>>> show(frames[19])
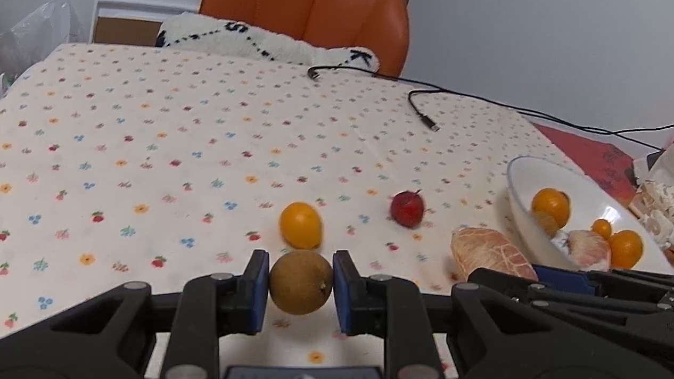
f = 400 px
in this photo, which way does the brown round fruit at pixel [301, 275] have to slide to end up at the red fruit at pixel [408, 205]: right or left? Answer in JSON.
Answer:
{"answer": "right"}
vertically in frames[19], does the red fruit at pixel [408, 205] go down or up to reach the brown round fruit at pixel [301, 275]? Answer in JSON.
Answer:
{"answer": "down"}
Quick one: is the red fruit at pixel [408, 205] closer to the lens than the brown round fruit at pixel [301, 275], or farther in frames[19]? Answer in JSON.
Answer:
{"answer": "farther"}
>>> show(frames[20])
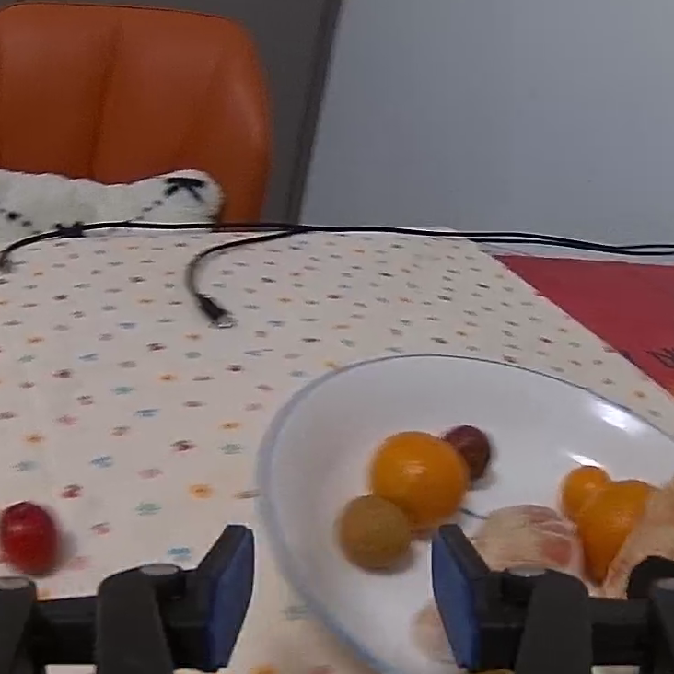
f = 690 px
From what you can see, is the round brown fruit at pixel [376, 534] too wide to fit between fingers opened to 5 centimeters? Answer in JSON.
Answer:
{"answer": false}
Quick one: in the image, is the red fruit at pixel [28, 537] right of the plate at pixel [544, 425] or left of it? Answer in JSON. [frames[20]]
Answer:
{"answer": "left"}
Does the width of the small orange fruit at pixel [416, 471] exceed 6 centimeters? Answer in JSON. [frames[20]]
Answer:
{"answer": false}
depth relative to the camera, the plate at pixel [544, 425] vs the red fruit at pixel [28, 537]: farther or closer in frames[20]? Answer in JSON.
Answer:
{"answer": "farther"}
